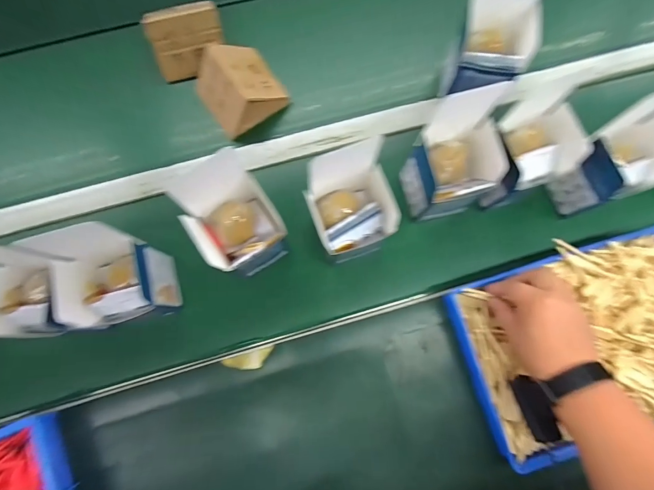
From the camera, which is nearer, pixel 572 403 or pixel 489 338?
pixel 572 403

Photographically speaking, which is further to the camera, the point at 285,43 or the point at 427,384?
the point at 285,43

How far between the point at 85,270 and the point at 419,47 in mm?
625

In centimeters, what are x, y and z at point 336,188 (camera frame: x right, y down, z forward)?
(1.2, -7.1, 44.0)

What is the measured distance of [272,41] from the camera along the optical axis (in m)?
0.614

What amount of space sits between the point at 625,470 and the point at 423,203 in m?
0.333

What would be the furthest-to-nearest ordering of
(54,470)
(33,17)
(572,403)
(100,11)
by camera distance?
(100,11) > (33,17) > (54,470) > (572,403)

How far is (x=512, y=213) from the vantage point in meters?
0.605

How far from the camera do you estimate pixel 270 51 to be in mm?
615

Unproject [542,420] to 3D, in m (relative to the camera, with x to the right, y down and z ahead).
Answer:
(0.230, 0.188, 0.370)

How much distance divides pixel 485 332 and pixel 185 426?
0.418 meters

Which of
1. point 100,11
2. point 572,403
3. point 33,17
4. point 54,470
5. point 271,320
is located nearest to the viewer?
point 572,403

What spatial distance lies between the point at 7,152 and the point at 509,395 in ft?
5.956

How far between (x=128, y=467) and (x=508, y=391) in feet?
1.621

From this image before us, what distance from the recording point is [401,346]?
484 mm

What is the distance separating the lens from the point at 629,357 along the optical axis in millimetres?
433

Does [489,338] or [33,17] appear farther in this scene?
[33,17]

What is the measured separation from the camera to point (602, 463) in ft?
1.058

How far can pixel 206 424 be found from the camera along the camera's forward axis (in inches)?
18.09

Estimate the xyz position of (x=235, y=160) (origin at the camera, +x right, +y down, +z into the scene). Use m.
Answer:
(-0.140, -0.129, 0.533)

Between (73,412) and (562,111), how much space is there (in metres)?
0.731

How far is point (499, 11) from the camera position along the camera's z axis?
0.457 metres

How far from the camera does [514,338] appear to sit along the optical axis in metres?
0.405
